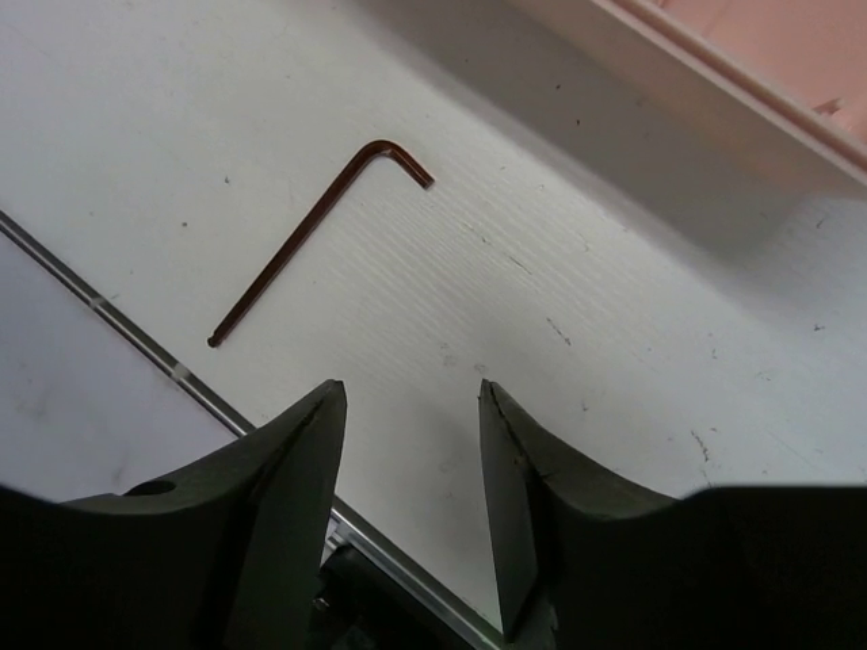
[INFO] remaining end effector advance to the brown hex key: 0.134 meters
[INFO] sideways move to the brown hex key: Left 0.018 meters
